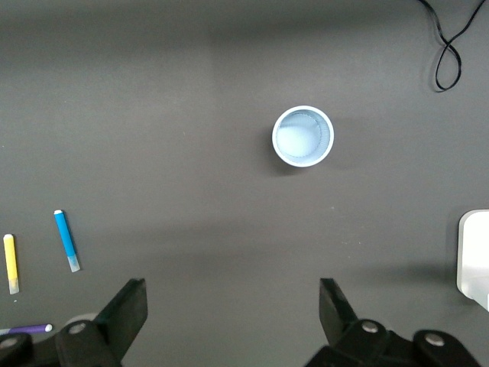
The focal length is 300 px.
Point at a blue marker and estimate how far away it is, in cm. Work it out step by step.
Pixel: (59, 218)
Opposite edges: (57, 210), (76, 270)
Size in pixels = √((76 − 57)² + (270 − 210)²) = 63 px
Actual size ≈ 13.3 cm
Depth = focal length × actual size ÷ size in pixels = 300 × 13.3 ÷ 63 = 63.3 cm
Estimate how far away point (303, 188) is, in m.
0.55
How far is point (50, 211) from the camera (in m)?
0.61
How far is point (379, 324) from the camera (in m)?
0.10
